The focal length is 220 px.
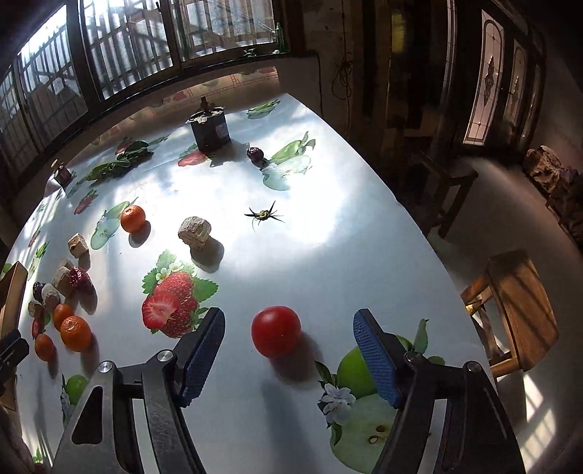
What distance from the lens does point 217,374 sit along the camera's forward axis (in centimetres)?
12.7

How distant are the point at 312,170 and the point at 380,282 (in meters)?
0.141

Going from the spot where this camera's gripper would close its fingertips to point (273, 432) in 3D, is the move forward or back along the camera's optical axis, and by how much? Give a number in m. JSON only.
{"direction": "back", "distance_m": 0.028}

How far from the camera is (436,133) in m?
1.041

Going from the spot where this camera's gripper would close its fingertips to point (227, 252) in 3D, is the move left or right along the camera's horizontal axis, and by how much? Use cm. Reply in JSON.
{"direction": "left", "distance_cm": 5.4}

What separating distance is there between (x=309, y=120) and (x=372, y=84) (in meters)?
1.050

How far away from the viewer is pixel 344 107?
117.3 cm

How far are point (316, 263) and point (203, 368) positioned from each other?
0.114m

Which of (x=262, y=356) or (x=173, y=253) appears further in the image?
(x=173, y=253)

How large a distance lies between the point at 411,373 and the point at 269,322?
80 mm

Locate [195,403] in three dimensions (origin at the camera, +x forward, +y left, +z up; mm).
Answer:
(115, 61, -100)

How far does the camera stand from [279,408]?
111 mm

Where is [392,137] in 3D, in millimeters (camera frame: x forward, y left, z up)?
(1036, -583, 641)

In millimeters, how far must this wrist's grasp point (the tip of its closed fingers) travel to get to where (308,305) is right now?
25

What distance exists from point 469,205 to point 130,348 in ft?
6.214

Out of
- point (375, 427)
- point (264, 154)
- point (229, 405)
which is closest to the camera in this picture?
point (375, 427)

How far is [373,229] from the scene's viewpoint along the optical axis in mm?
155

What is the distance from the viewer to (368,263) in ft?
0.489

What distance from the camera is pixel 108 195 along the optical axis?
296 millimetres

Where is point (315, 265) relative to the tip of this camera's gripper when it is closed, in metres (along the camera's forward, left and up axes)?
(0.039, -0.020, 0.026)

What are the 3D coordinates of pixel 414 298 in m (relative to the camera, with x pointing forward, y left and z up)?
(0.120, -0.078, -0.029)

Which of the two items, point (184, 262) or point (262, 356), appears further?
point (184, 262)

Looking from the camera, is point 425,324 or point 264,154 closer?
point 425,324

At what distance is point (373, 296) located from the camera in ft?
0.450

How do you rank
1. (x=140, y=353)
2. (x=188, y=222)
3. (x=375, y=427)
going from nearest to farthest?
(x=375, y=427) < (x=140, y=353) < (x=188, y=222)

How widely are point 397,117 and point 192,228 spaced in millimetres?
1234

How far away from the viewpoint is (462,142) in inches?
62.03
